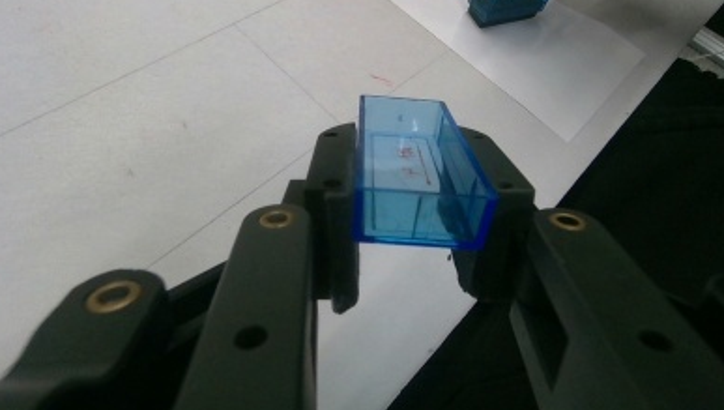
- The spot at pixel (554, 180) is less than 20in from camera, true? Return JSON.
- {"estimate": true}
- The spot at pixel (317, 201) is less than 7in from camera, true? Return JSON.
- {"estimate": true}
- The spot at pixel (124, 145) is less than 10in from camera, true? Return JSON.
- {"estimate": true}
